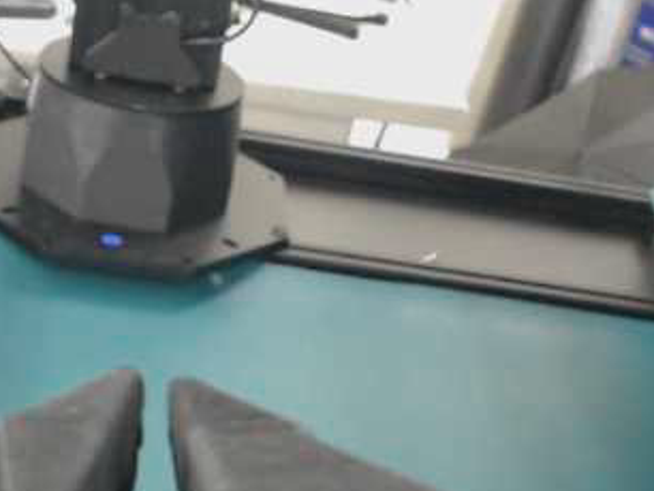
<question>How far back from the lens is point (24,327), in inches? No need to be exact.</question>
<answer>Roughly 28 inches from the viewpoint.</answer>
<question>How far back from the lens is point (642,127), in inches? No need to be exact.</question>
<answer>Roughly 56 inches from the viewpoint.</answer>
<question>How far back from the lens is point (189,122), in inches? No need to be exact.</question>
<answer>Roughly 30 inches from the viewpoint.</answer>
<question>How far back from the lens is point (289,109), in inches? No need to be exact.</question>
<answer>Roughly 46 inches from the viewpoint.</answer>
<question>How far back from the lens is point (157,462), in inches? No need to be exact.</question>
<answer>Roughly 25 inches from the viewpoint.</answer>
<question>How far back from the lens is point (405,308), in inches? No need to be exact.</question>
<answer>Roughly 33 inches from the viewpoint.</answer>
